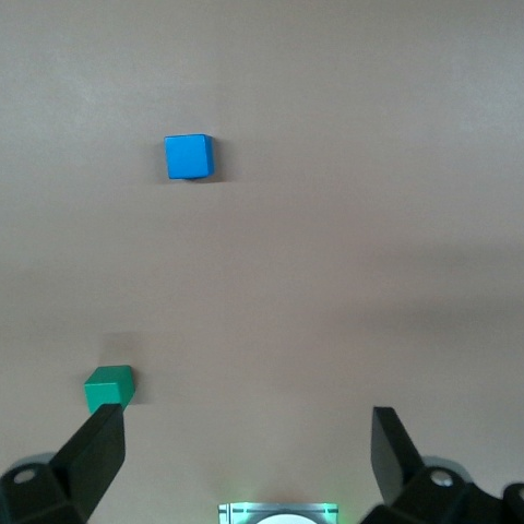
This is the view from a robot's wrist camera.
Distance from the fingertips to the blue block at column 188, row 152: 39.9 cm.
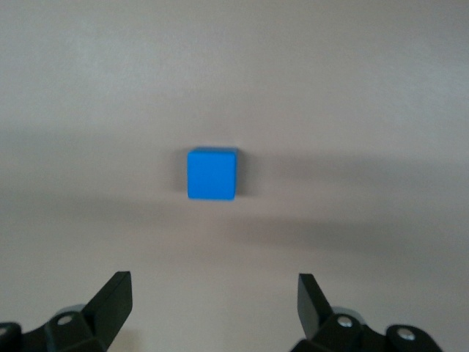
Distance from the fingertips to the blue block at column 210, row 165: 14.0 cm.
